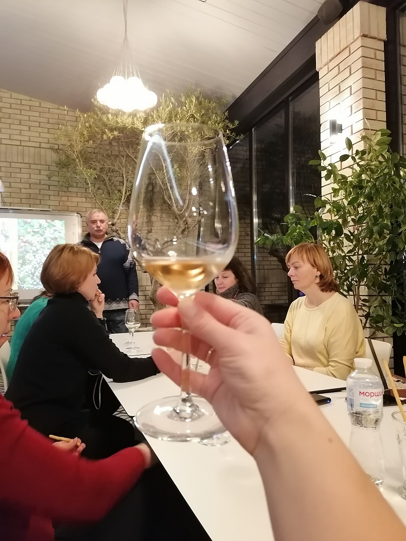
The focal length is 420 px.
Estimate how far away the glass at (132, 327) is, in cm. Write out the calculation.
Endpoints: (132, 309), (132, 351)
True span ~ 23.2 cm
Span in the image = 351 - 309 = 42 px
Depth = focal length * true span / span in the image = 420 * 23.2 / 42 = 232.0 cm
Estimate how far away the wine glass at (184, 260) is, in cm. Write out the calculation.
Endpoints: (182, 123), (182, 441)
True span ~ 24.0 cm
Span in the image = 441 - 123 = 318 px
Depth = focal length * true span / span in the image = 420 * 24.0 / 318 = 31.7 cm
